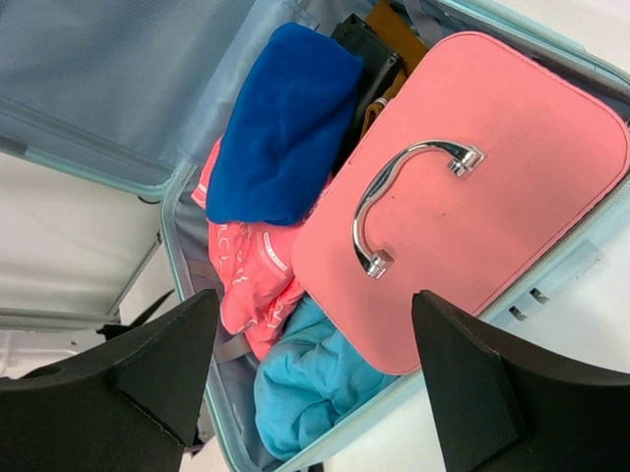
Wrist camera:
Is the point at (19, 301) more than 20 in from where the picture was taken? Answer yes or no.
Yes
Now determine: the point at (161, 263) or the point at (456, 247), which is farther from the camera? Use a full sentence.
Of the point at (161, 263) and the point at (456, 247), the one sitting further away is the point at (161, 263).
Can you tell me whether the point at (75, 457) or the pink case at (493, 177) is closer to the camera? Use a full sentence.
Between the point at (75, 457) and the pink case at (493, 177), the lens is nearest to the point at (75, 457).
